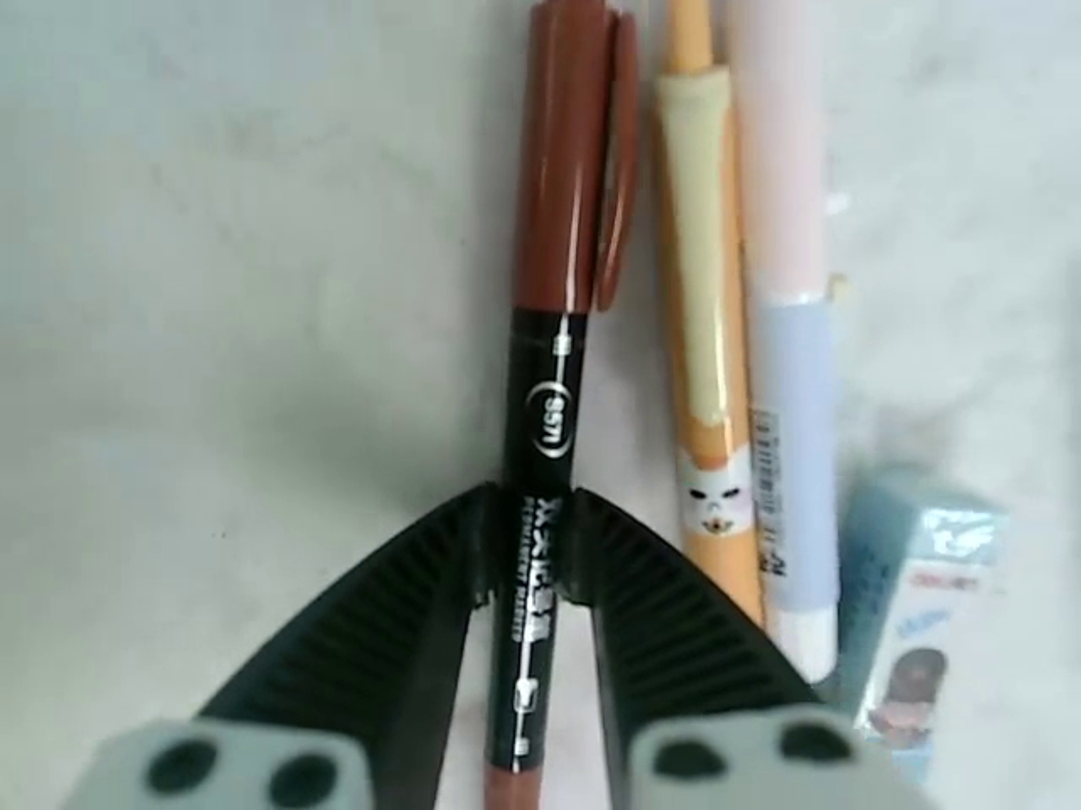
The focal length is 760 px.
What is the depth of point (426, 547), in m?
0.107
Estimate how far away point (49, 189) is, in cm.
10.5
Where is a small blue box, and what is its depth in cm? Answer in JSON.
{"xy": [912, 658], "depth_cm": 11.5}
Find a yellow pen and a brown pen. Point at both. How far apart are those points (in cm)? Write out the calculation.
Yellow pen: pixel (706, 340), depth ≈ 11.0 cm
Brown pen: pixel (558, 203), depth ≈ 10.3 cm
Gap across the image ≈ 2.8 cm
Depth gap = 11.0 − 10.3 = 0.7 cm
Total distance = √(gap across the image² + depth gap²) = √(2.8² + 0.7²) = 2.9 cm
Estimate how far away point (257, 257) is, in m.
0.109
